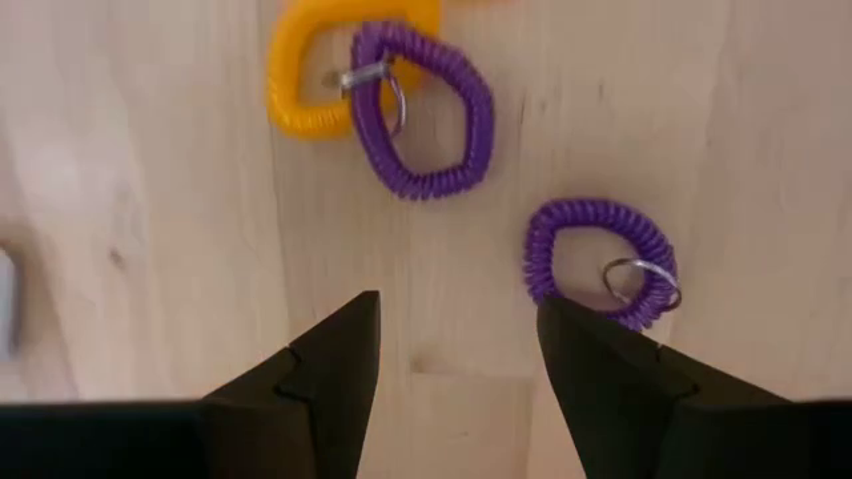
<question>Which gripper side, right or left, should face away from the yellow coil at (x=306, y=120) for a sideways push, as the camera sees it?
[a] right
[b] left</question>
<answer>a</answer>
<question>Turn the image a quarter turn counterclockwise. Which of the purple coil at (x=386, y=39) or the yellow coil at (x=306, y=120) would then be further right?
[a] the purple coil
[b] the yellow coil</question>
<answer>b</answer>
